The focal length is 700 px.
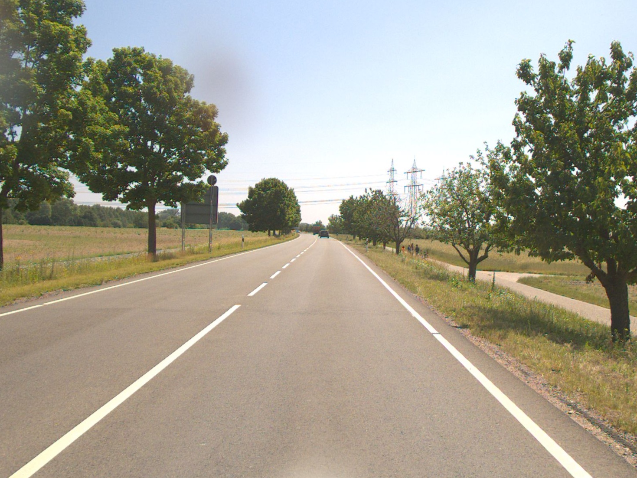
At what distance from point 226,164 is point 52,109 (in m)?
16.8

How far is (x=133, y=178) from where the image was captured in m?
34.3

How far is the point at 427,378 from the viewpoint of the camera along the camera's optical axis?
7.30 meters

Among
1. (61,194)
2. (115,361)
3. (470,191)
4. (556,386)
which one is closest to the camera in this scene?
(556,386)

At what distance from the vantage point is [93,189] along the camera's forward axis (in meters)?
34.7

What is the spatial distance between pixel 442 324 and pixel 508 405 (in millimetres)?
5332

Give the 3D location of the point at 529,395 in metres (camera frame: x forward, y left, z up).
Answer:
(6.55, -1.99, -1.40)

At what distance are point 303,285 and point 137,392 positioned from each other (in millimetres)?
12896

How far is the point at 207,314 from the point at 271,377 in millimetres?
5554

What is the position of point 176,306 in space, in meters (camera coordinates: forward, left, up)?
(13.73, 2.75, -1.26)

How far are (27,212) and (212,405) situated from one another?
17.7 metres

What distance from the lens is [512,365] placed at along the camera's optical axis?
819 cm

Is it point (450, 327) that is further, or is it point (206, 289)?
point (206, 289)

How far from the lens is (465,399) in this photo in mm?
6475

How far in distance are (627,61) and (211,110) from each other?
26.2 m

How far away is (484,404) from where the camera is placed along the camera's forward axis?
6.29m

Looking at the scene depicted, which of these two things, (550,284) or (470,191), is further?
(550,284)

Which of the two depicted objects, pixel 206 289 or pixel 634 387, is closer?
pixel 634 387

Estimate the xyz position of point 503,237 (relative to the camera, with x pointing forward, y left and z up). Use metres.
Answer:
(16.12, -4.30, 0.03)

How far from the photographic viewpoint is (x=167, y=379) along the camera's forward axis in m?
7.27

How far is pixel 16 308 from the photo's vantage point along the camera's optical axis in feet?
43.4

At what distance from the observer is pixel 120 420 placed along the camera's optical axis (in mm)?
5695

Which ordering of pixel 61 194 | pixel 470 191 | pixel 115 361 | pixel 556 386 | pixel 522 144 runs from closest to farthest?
pixel 556 386, pixel 115 361, pixel 522 144, pixel 61 194, pixel 470 191
